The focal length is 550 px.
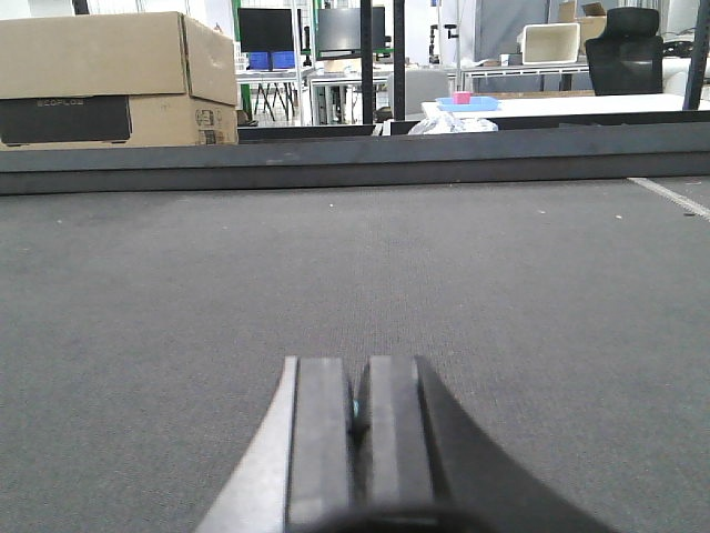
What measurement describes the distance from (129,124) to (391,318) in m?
0.68

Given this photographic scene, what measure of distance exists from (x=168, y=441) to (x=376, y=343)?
176mm

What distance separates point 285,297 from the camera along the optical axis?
0.55 m

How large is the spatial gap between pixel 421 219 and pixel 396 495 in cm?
68.9

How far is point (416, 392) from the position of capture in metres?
0.10

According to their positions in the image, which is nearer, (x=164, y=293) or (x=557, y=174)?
(x=164, y=293)

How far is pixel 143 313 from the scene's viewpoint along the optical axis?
20.67 inches

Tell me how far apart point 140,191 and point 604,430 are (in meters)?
0.85

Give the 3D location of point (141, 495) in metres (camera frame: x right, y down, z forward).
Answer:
(-0.119, 0.138, 0.309)

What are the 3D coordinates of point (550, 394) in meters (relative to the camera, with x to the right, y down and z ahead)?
(0.134, 0.099, 0.376)

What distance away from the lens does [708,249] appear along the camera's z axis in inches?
23.73

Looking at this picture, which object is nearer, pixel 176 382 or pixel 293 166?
pixel 176 382

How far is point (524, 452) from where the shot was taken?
0.33 m

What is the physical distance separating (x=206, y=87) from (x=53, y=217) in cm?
34.5

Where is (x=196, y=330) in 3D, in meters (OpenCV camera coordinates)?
(-0.140, 0.073, 0.490)

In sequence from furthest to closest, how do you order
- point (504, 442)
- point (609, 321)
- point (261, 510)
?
point (609, 321)
point (504, 442)
point (261, 510)

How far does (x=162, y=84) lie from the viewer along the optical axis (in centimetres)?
92.6

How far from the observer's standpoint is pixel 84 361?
0.45m

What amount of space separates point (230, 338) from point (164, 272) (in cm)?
18.7

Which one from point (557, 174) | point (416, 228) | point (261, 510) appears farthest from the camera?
point (557, 174)

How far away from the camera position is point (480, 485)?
73 mm

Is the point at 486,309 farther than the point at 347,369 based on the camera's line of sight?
Yes

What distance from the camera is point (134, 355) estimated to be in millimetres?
453
